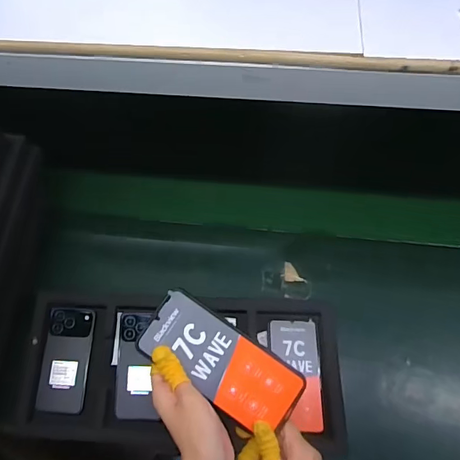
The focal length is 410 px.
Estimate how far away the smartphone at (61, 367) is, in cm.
65.7
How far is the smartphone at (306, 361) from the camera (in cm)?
63.1
